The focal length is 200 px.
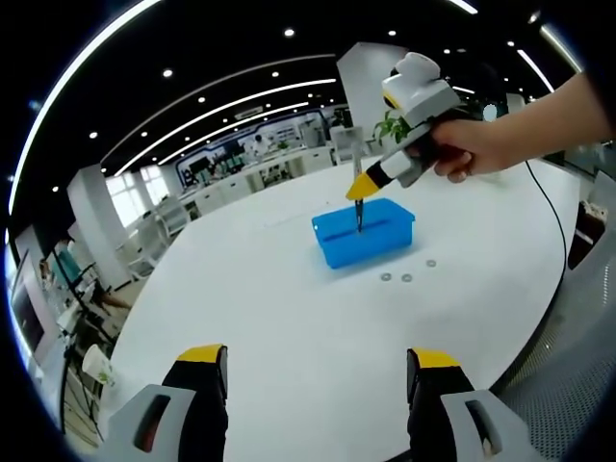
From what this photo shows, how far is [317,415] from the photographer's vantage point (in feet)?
0.494

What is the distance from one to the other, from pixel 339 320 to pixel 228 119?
587.2 cm

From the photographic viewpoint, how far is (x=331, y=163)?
8.397 feet

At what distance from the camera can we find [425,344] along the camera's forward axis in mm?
184

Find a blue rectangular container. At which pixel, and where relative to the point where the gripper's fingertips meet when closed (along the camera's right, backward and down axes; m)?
(372, 241), offset (0.081, -0.204, -0.075)

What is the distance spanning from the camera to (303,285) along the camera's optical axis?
32.3cm

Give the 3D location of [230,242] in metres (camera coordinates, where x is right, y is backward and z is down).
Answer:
(-0.262, -0.560, -0.027)

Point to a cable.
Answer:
(559, 223)

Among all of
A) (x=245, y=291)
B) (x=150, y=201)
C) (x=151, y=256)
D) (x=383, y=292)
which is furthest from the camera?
(x=150, y=201)

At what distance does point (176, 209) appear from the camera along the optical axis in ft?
7.440

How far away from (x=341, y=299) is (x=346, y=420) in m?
0.163

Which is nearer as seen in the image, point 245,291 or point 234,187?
point 245,291

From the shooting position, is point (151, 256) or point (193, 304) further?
point (151, 256)

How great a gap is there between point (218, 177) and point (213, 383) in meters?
5.529

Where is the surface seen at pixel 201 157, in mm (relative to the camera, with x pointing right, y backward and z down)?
(-3240, -4482, -2580)

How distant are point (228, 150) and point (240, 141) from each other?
0.388 meters

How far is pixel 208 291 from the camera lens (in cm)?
37.4

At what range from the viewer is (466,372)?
0.138 metres

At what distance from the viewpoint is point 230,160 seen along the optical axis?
4501 mm
